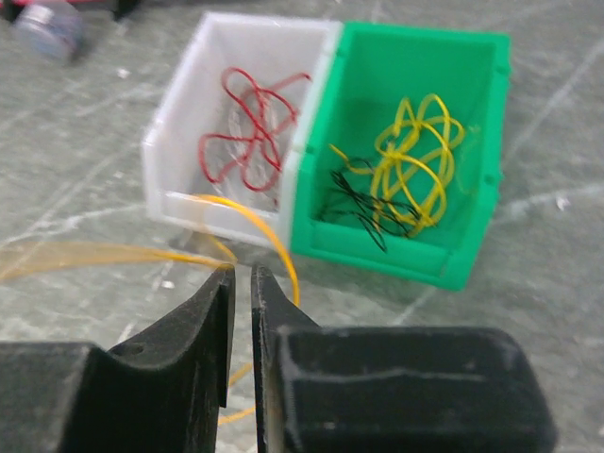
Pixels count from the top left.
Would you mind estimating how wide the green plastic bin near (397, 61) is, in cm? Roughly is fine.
roughly 12 cm
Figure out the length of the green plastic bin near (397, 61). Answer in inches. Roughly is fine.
roughly 7 in
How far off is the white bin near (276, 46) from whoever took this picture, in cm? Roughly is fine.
roughly 35 cm
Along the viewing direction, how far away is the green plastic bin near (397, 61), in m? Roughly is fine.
roughly 0.32 m
